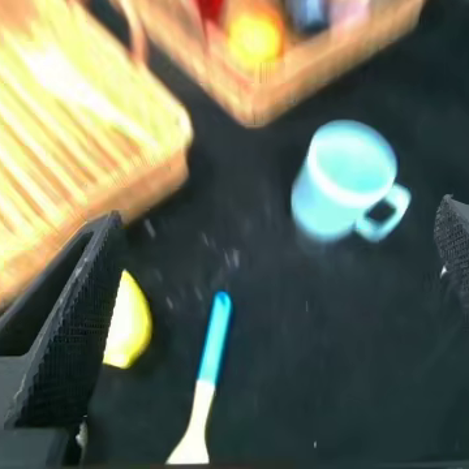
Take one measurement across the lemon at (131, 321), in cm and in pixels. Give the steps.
True span ≈ 6.2 cm
Endpoints: (122, 368), (139, 289)
Span in pixels = √((139 - 122)² + (368 - 289)²) = 81 px
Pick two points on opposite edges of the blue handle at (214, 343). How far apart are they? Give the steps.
True span ≈ 7.5 cm
Endpoints: (207, 380), (225, 294)
Span in pixels = √((225 - 207)² + (380 - 294)²) = 88 px
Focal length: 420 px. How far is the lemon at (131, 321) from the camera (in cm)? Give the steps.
Distance from the camera = focal length × true span / span in pixels = 420 × 6.2 / 81 = 32.1 cm
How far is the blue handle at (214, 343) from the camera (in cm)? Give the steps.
Distance from the camera = focal length × true span / span in pixels = 420 × 7.5 / 88 = 35.8 cm
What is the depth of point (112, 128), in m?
0.451
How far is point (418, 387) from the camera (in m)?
0.390
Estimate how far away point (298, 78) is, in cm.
50.8
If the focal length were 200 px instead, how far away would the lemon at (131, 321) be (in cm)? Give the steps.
Distance from the camera = focal length × true span / span in pixels = 200 × 6.2 / 81 = 15.3 cm
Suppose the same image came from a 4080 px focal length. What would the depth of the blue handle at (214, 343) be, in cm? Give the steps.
Distance from the camera = focal length × true span / span in pixels = 4080 × 7.5 / 88 = 347.7 cm
